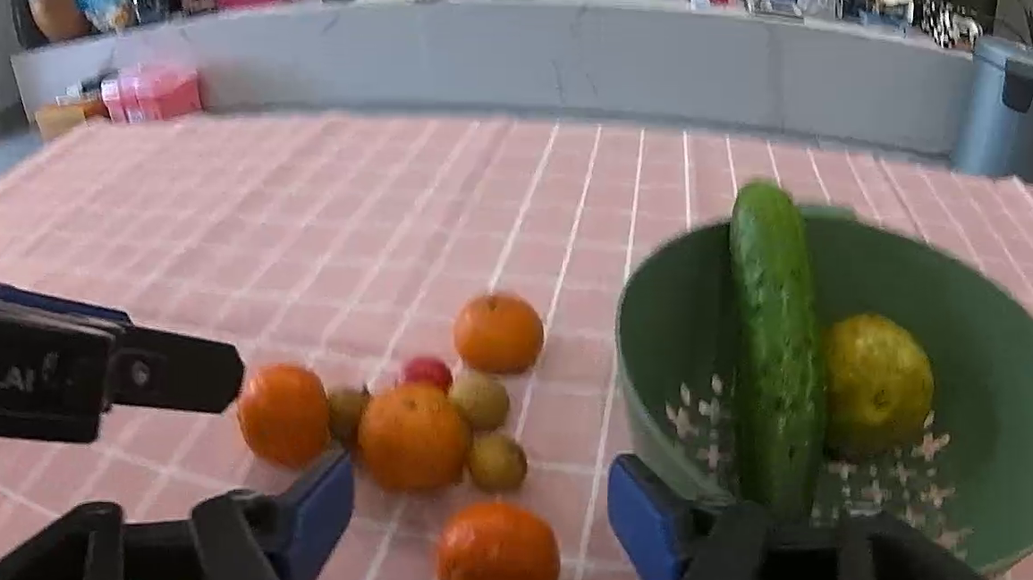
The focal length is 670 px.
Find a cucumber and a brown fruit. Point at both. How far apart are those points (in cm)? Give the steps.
Cucumber: at (778, 340), depth ~ 23.9 cm
Brown fruit: at (475, 392), depth ~ 28.9 cm
Difference in the image plane ~ 11.9 cm
Depth difference = 28.9 - 23.9 = 5.0 cm
Distance = sqrt(difference in the image plane**2 + depth difference**2) = sqrt(11.9**2 + 5.0**2) = 12.9 cm
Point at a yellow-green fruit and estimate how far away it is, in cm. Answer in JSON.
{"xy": [877, 368], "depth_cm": 23.2}
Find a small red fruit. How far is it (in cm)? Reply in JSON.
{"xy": [426, 368], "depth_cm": 30.4}
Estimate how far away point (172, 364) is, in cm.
14.6
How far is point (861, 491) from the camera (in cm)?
25.2
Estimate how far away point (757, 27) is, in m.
1.436
